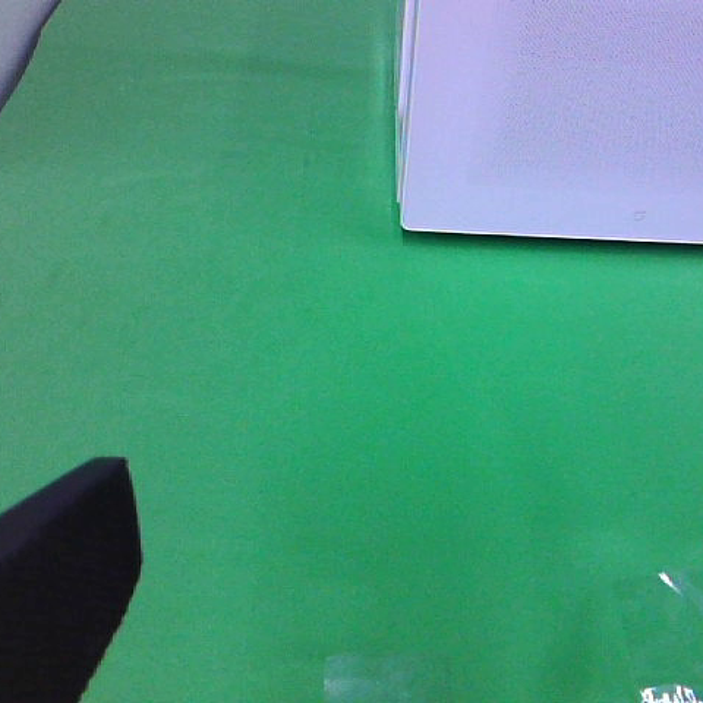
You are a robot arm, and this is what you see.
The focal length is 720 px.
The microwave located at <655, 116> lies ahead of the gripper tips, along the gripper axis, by 36.2 centimetres.
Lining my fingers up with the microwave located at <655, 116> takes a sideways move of 14.3 centimetres to the right.
